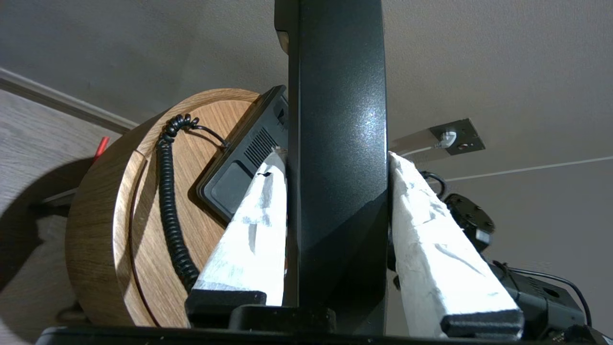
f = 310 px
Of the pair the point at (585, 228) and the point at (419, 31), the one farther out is the point at (585, 228).
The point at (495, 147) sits 803 millimeters from the camera.
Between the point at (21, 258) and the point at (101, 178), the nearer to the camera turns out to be the point at (101, 178).
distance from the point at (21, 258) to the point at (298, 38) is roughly 881 millimeters
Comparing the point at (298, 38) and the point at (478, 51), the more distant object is the point at (478, 51).
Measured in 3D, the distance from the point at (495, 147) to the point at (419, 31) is 475 millimeters.
